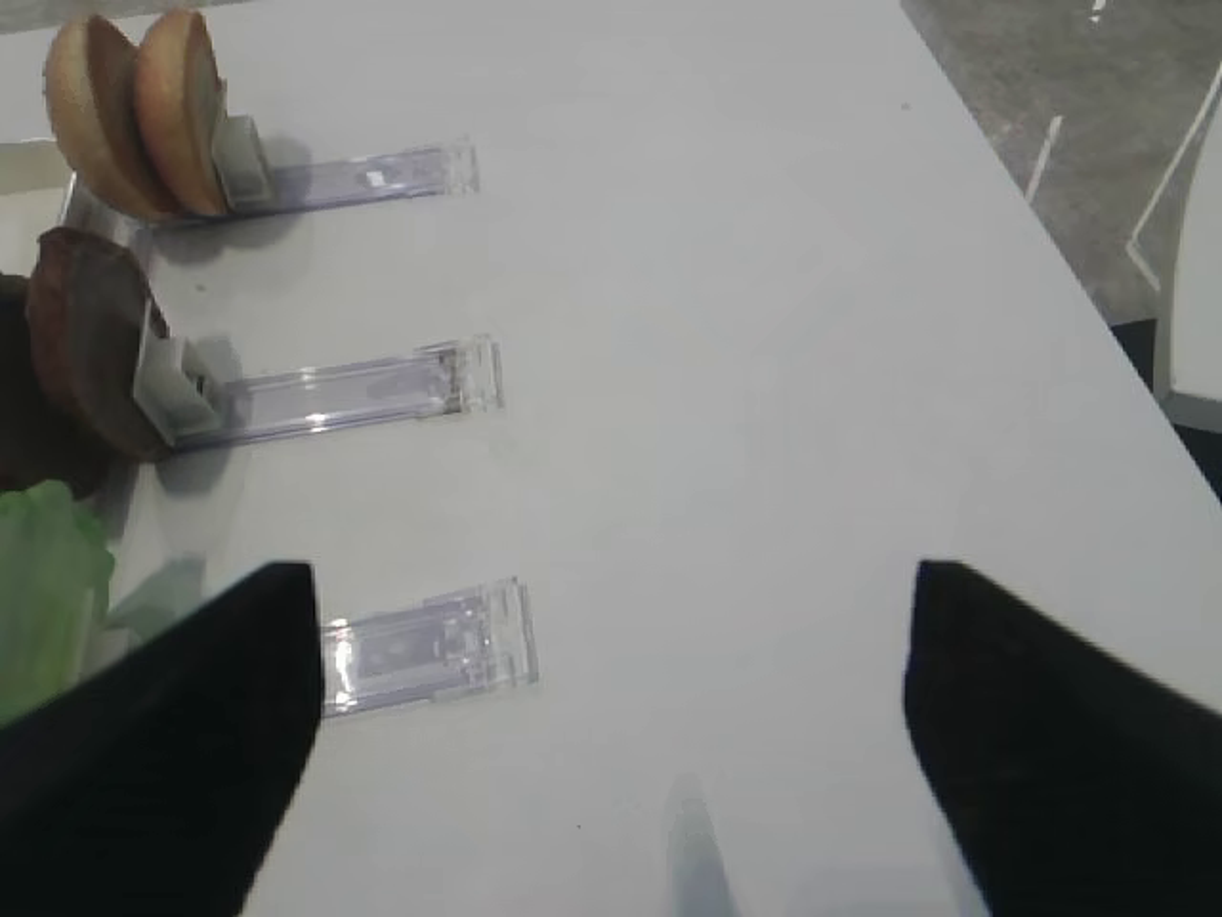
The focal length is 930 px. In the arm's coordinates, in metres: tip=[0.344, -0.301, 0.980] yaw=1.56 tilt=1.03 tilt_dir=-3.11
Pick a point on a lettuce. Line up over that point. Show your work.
Lettuce: at (44, 583)
Where the gripper would land: below the picture
Offset right in the picture ≈ -0.180 m
Offset up in the picture ≈ 0.081 m
Picture right, in the arm's axes = (cos(yaw), sin(yaw)) = (cos(1.56), sin(1.56)) = (0.011, 1.000)
Picture up, in the arm's axes = (-sin(yaw), cos(yaw)) = (-1.000, 0.011)
Move = offset right · picture right + offset up · picture up = -0.180 · (0.011, 1.000) + 0.081 · (-1.000, 0.011) = (-0.083, -0.179) m
Target = tip + move = (0.344, -0.301) + (-0.083, -0.179) = (0.261, -0.480) m
Length of the move = √((-0.083)² + (-0.179)²) = 0.197 m
Lined up already (within 0.02 m)? 0.197 ≥ 0.02, so no
